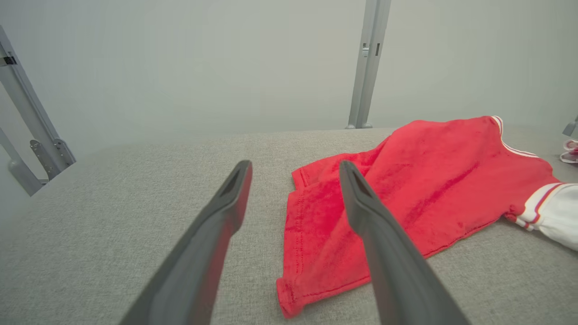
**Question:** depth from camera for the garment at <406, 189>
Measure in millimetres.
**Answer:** About 255 mm.

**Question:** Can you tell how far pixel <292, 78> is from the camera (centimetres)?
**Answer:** About 67 cm.

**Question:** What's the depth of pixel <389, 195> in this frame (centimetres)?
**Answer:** About 25 cm.

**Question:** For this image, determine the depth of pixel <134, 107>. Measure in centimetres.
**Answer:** About 67 cm.

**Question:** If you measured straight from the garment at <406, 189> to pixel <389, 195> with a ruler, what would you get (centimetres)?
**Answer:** About 3 cm.

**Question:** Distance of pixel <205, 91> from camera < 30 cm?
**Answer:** No.

